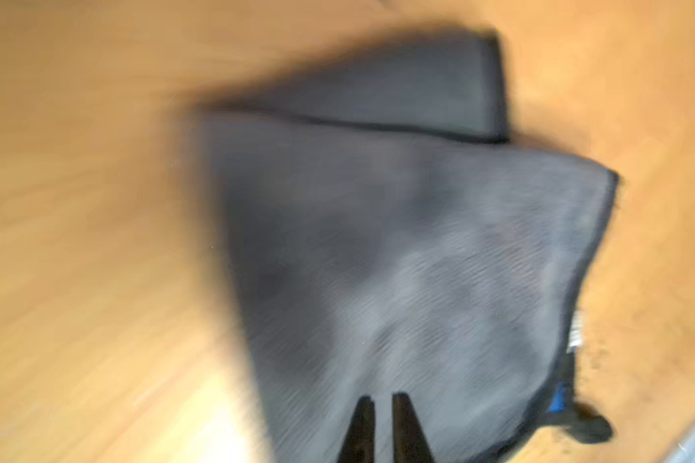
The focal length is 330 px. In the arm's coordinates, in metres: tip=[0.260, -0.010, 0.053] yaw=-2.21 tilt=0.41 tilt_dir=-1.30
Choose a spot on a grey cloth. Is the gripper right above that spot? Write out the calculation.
Grey cloth: at (407, 238)
Spot straight below the gripper: (340, 332)
Error right in the image ~ 0.025 m
Error up in the image ~ 0.040 m
Image right, in the arm's axes = (cos(yaw), sin(yaw)) = (cos(-2.21), sin(-2.21)) = (-0.597, -0.803)
Image up, in the arm's axes = (-sin(yaw), cos(yaw)) = (0.803, -0.597)
Move = error right * image right + error up * image up = 0.025 * (-0.597, -0.803) + 0.040 * (0.803, -0.597) = (0.017, -0.044) m
Target = tip + move = (0.260, -0.010) + (0.017, -0.044) = (0.277, -0.054) m
Distance to move = sqrt(0.017**2 + (-0.044)**2) = 0.047 m
Lined up (within 0.02 m)? 0.047 >= 0.02, so no
